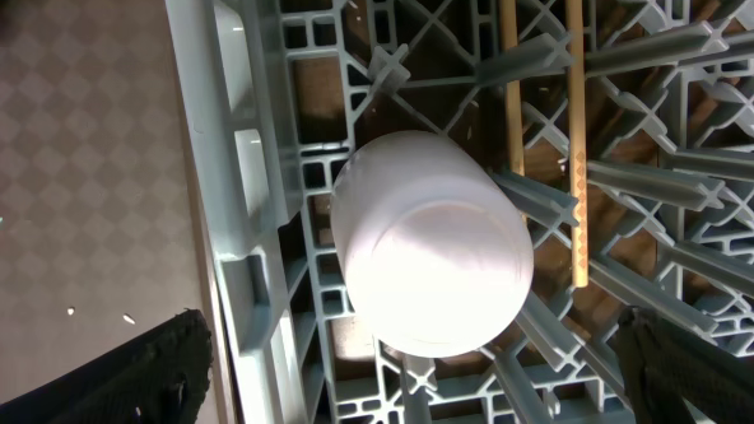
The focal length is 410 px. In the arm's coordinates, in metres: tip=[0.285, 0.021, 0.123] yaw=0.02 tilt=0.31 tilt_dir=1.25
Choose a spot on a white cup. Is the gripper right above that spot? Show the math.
White cup: pixel (431, 234)
Going straight down, the gripper lands at: (394, 302)
Gap right in the picture ≈ 0.010 m
Gap up in the picture ≈ 0.021 m
Picture right, in the arm's axes = (cos(yaw), sin(yaw)) = (cos(0.02), sin(0.02)) = (1.000, 0.020)
Picture up, in the arm's axes = (-sin(yaw), cos(yaw)) = (-0.020, 1.000)
Move = gap right * picture right + gap up * picture up = 0.010 * (1.000, 0.020) + 0.021 * (-0.020, 1.000) = (0.010, 0.021) m
Target = tip + move = (0.285, 0.021) + (0.010, 0.021) = (0.295, 0.042) m
Distance to move = sqrt(0.010^2 + 0.021^2) = 0.023 m
Lined up (within 0.02 m)? 0.023 >= 0.02, so no
